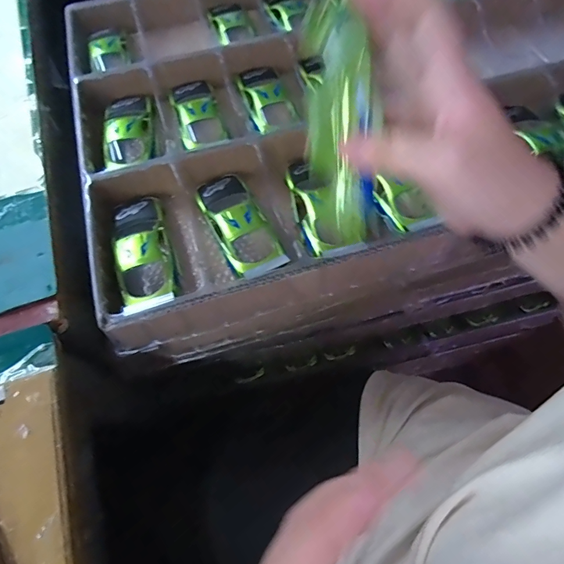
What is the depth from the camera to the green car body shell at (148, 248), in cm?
34.3
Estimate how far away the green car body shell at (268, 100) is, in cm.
42.6
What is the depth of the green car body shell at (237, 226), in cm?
35.5
